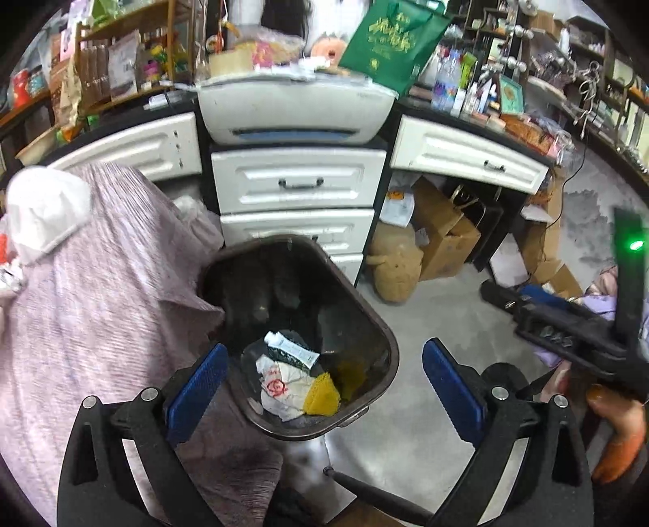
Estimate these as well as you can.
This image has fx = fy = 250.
camera-to-point (330,485) distance: 55 cm.
point (301,121) camera range: 45 cm.
nearer the camera, point (469,282) or point (302,100): Point (302,100).
